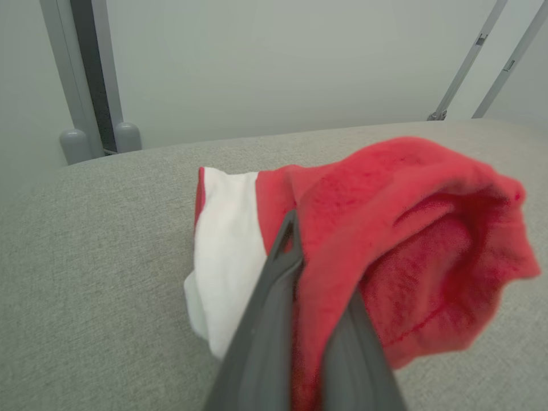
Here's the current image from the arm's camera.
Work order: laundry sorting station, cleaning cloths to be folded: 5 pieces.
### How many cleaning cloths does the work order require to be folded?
5 pieces

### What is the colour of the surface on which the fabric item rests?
Light grey

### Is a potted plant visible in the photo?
No, there is no potted plant in view.

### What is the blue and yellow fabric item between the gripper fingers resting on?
The fabric item is red and white rather than blue and yellow, and it rests on a plain, flat surface.

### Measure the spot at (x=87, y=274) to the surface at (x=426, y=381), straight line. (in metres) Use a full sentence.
A straight line from the spot at (x=87, y=274) to the surface at (x=426, y=381) would be 0.210 meters long.

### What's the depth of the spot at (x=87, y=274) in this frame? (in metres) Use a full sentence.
Relative to the camera, the spot at (x=87, y=274) sits at a depth of 0.181 meters.

